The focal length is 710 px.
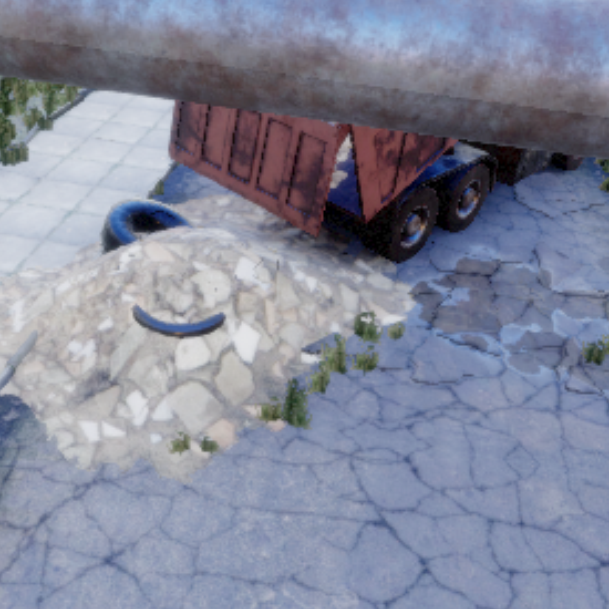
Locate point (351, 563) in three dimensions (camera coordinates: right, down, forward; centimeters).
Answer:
(44, 242, 679)

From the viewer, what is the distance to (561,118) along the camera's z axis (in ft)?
8.22

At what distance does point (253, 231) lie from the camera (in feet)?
37.0

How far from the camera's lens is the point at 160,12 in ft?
8.28

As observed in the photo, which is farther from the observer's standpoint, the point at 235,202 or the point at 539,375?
the point at 235,202

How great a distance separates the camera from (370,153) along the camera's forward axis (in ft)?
29.1

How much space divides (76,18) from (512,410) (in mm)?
7391

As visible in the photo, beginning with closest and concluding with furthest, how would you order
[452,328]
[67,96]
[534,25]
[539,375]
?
[534,25]
[539,375]
[452,328]
[67,96]

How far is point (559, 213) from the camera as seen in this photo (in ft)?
43.7

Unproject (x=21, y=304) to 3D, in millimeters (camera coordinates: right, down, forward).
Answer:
(-3705, -24, 9335)

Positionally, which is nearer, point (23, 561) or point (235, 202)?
point (23, 561)

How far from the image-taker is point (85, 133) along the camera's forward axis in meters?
14.5

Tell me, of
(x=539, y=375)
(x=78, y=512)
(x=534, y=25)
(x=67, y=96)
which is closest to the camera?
(x=534, y=25)

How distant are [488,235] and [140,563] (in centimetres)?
819

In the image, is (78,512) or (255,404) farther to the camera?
(255,404)

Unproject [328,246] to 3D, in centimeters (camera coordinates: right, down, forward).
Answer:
(40, -96, 1146)

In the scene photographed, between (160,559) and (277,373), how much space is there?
281cm

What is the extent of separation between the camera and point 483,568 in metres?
6.87

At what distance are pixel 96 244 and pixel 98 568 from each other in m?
5.65

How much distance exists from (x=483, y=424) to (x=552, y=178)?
789cm

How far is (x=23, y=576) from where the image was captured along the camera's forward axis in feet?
21.1

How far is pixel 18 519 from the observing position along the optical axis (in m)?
6.89

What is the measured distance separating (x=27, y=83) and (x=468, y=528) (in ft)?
44.8
